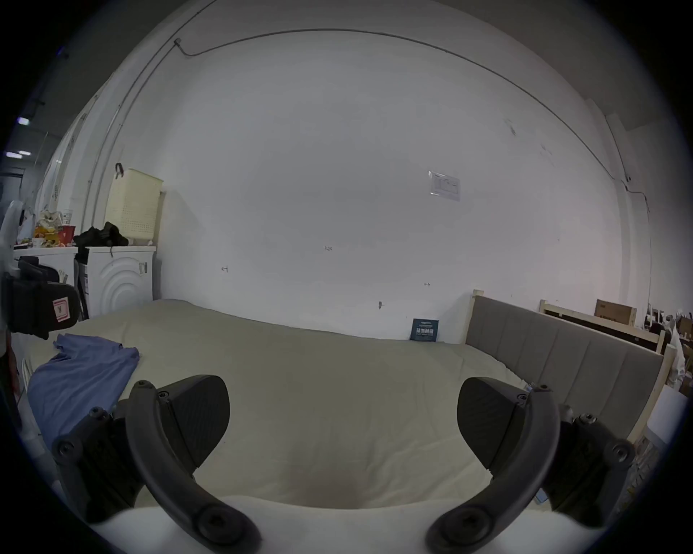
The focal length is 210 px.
measured depth of the point at (354, 360) (cm): 80.7
greater camera distance (the point at (264, 424), the point at (386, 406)): point at (386, 406)
the point at (386, 406) ↔ the point at (401, 220) distance (cm): 96.8
nearer the camera, the point at (401, 220) or the point at (415, 409): point at (415, 409)
Euclidean the point at (354, 360)–the point at (510, 193) (cm): 156.9
spatial distance the point at (264, 424) to the point at (415, 409) (cm): 41.7
